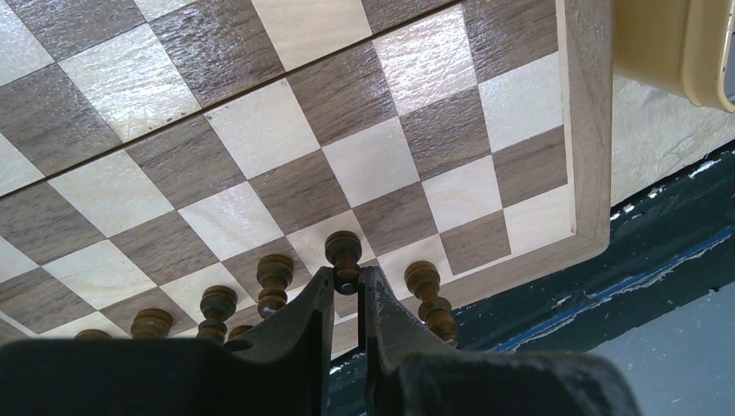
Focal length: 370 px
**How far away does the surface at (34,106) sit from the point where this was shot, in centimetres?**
11.6 centimetres

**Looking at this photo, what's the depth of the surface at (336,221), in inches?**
6.2 inches

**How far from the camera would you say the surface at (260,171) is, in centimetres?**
13.9 centimetres

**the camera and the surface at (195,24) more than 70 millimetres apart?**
yep

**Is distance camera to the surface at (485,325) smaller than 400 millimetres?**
yep

